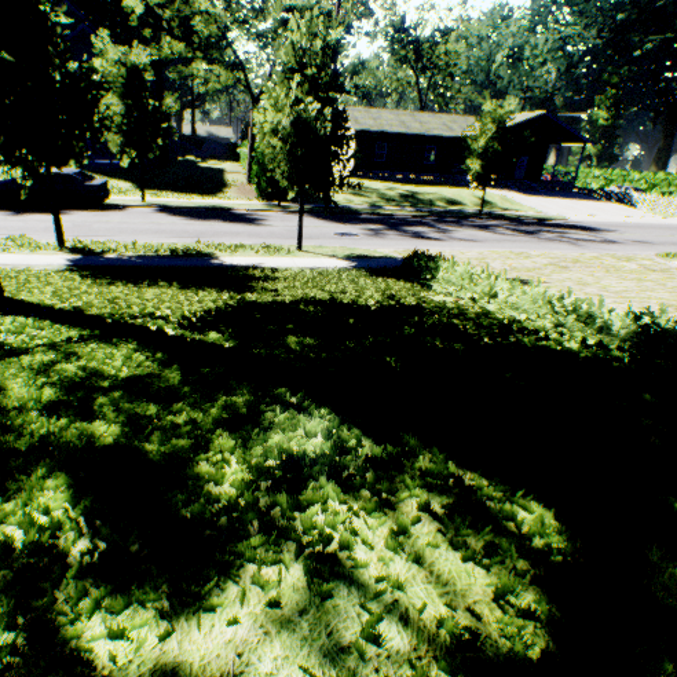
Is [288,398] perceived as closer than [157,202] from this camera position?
Yes

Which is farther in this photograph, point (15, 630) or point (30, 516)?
point (30, 516)

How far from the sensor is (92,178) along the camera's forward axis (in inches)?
800

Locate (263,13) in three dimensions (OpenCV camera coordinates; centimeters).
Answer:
(-402, -1735, 2310)

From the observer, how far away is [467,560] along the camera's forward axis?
228cm

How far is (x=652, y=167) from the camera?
80.3 metres

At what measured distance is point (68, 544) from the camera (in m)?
2.14

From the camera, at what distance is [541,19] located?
76442 mm

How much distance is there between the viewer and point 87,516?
7.76ft

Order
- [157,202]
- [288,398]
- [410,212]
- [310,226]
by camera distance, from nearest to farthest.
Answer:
[288,398] < [310,226] < [157,202] < [410,212]

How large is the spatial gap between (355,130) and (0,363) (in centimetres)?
3975

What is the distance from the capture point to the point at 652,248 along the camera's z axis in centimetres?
2007

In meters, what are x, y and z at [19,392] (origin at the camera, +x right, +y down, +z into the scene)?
(-2.69, 0.46, 3.64)

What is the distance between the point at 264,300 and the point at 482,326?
3749mm

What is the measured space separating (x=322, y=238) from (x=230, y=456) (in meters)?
14.7

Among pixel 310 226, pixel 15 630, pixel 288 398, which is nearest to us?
pixel 15 630

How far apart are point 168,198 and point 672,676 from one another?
27.0m

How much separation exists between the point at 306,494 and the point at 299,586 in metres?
0.55

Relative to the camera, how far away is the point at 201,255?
12835mm

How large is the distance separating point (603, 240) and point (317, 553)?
77.5 ft

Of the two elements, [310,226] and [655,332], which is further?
[310,226]

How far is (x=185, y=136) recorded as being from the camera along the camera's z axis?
6623 cm

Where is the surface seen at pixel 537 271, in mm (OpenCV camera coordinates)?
(6269, -2126, 14114)
